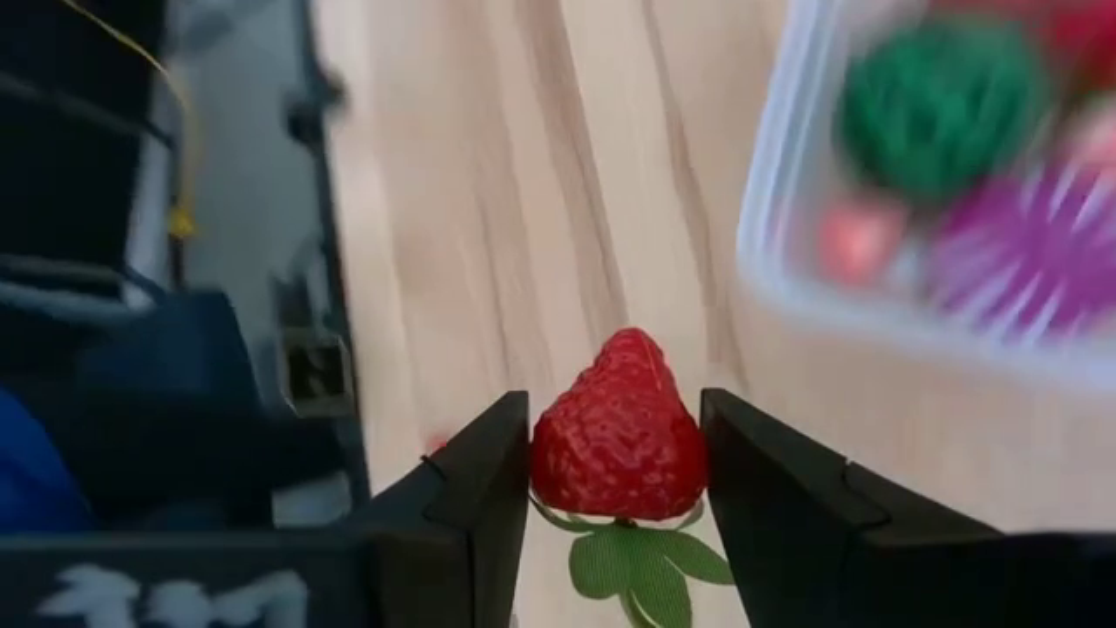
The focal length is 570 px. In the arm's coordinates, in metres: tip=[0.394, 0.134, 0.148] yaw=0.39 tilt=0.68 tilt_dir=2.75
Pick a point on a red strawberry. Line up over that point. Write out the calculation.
Red strawberry: at (618, 433)
Where the gripper would land: (614, 413)
Offset right in the image ≈ 0.009 m
Offset up in the image ≈ -0.002 m
Image right, in the arm's axes = (cos(yaw), sin(yaw)) = (cos(0.39), sin(0.39)) = (0.925, 0.380)
Image up, in the arm's axes = (-sin(yaw), cos(yaw)) = (-0.380, 0.925)
Move = offset right × image right + offset up × image up = 0.009 × (0.925, 0.380) + (-0.002) × (-0.380, 0.925) = (0.009, 0.002) m
New position = tip + move = (0.394, 0.134) + (0.009, 0.002) = (0.403, 0.136) m
Length of the move = √(0.009² + 0.002²) = 0.009 m
Already lined up (within 0.02 m)? 0.009 < 0.02, so yes
